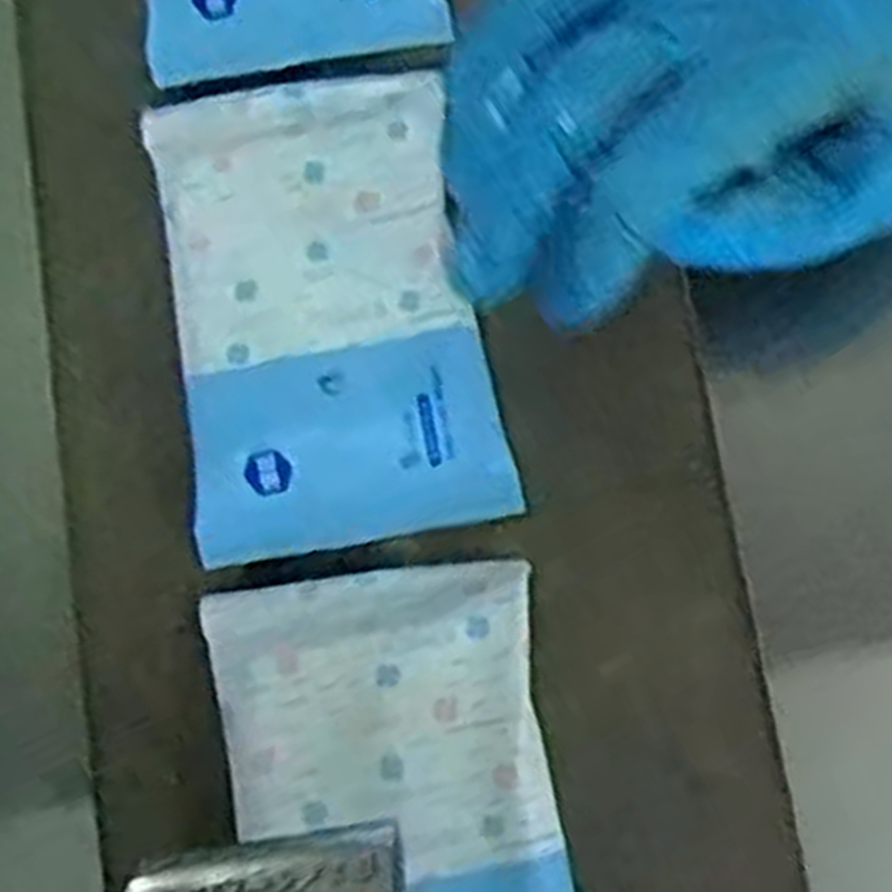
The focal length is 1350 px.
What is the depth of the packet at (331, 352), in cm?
37.5
